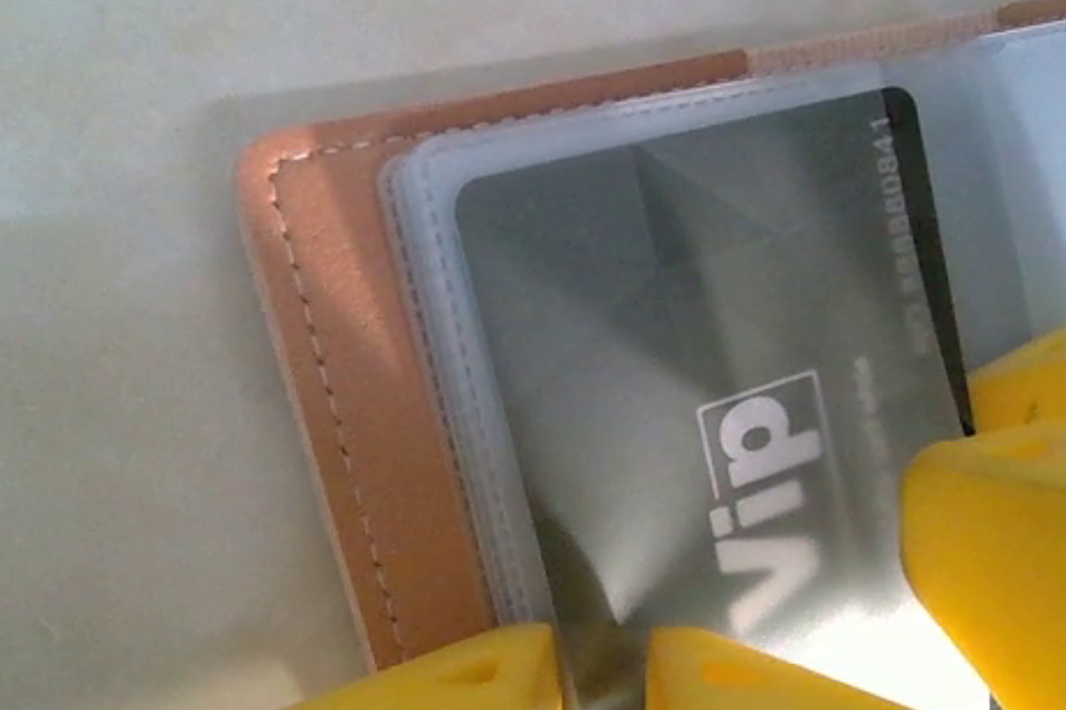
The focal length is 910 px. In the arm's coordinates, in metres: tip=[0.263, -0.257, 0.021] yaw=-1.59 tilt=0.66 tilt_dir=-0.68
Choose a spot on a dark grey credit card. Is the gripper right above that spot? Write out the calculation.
Dark grey credit card: at (708, 301)
Going straight down, the gripper lands at: (600, 670)
Gap right in the image ≈ 0.010 m
Gap up in the image ≈ 0.038 m
Image right, in the arm's axes = (cos(yaw), sin(yaw)) = (cos(-1.59), sin(-1.59)) = (-0.019, -1.000)
Image up, in the arm's axes = (-sin(yaw), cos(yaw)) = (1.000, -0.019)
Move = gap right × image right + gap up × image up = 0.010 × (-0.019, -1.000) + 0.038 × (1.000, -0.019) = (0.038, -0.011) m
Goal = tip + move = (0.263, -0.257) + (0.038, -0.011) = (0.301, -0.268) m
Length of the move = √(0.038² + (-0.011)²) = 0.040 m
Lined up (within 0.02 m)? 0.040 ≥ 0.02, so no
